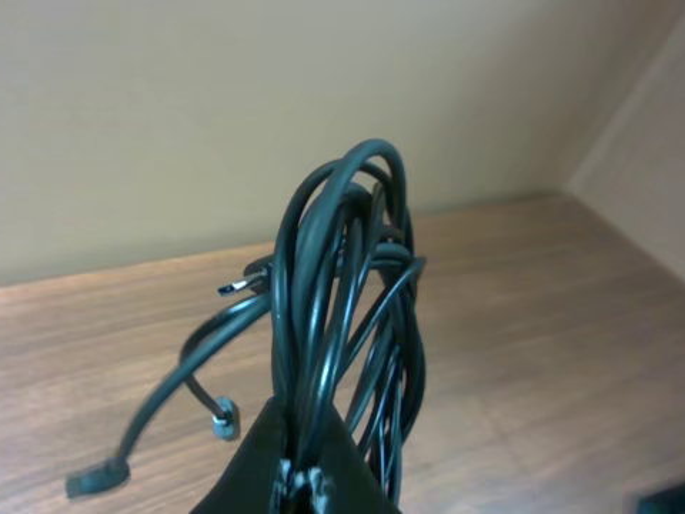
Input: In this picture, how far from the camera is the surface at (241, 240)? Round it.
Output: It's roughly 0.61m from the lens.
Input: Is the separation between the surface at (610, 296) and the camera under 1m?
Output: yes
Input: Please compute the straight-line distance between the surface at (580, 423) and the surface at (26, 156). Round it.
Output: About 0.63m.
